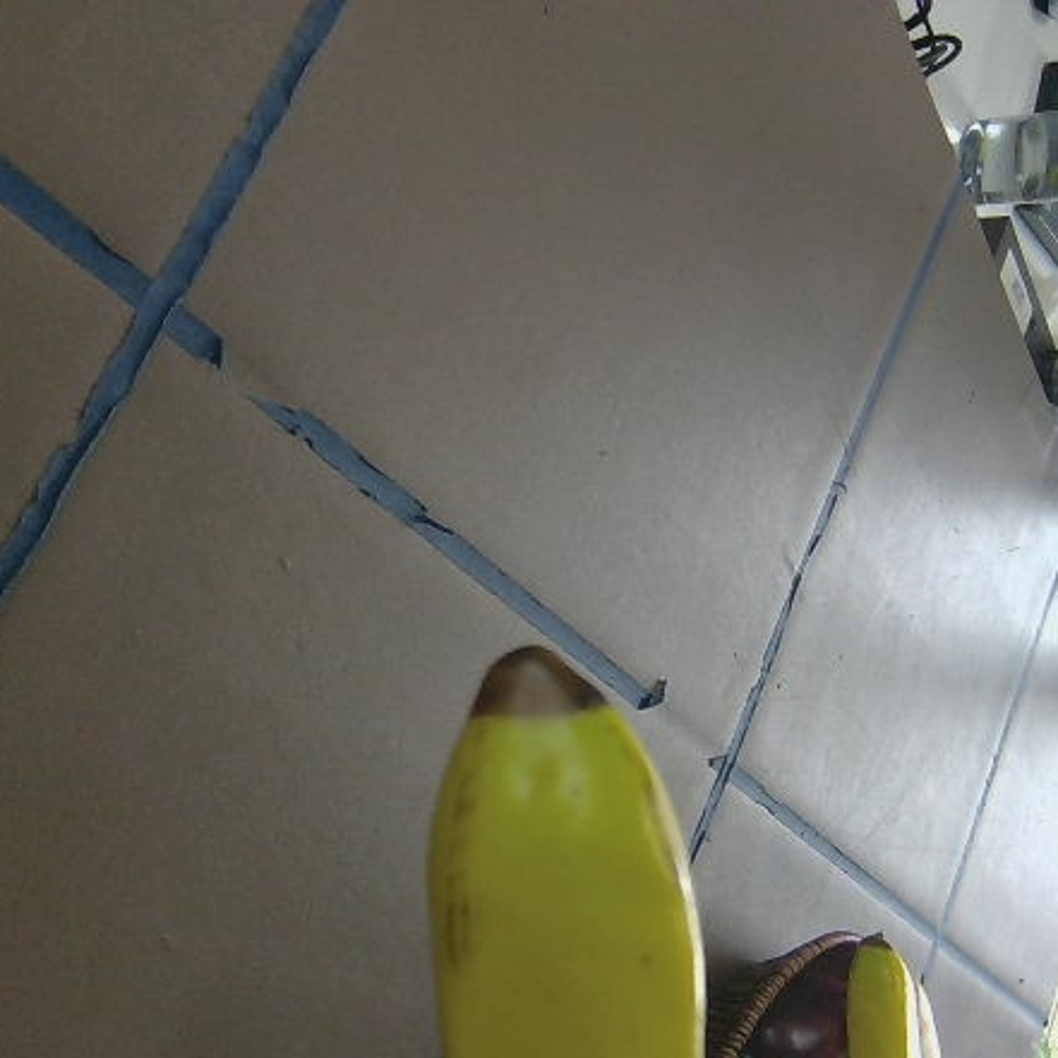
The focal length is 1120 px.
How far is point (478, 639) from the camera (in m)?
0.435
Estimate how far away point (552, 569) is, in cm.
46.1
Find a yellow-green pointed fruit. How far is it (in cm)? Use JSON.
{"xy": [569, 982], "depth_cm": 12.6}
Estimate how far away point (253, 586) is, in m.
0.355
